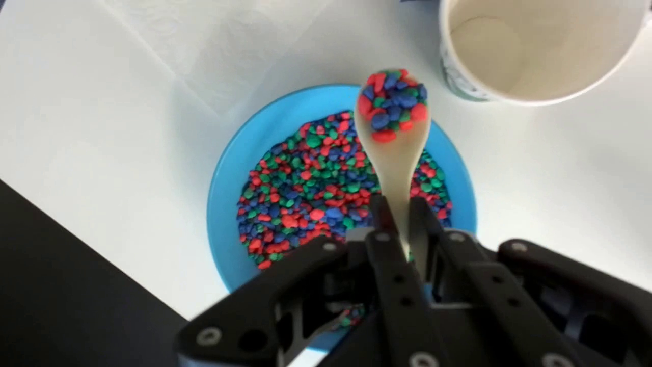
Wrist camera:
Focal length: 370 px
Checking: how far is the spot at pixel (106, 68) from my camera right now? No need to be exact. 32 centimeters
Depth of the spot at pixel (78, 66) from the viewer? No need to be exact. 33 centimeters
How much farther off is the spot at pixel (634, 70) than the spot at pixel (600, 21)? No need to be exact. 8 centimeters
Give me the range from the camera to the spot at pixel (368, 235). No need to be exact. 13 centimeters
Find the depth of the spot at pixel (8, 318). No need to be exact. 36 centimeters
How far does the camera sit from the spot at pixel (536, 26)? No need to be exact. 24 centimeters
